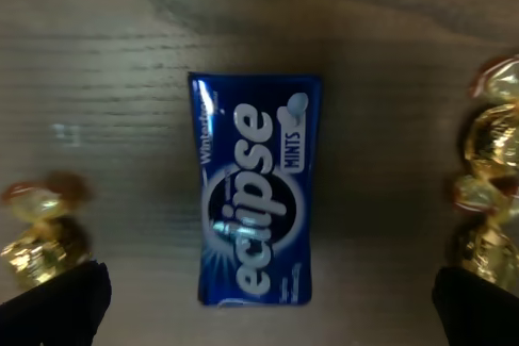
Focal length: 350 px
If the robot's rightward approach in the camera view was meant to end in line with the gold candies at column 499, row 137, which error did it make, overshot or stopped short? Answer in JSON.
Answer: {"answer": "stopped short"}
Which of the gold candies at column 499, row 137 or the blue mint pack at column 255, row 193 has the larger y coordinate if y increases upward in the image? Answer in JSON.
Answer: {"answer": "the gold candies"}
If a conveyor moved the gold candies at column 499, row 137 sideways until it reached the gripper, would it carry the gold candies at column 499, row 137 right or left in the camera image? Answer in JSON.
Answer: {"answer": "left"}
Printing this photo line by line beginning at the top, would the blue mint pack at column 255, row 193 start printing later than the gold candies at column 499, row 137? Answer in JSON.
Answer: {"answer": "yes"}
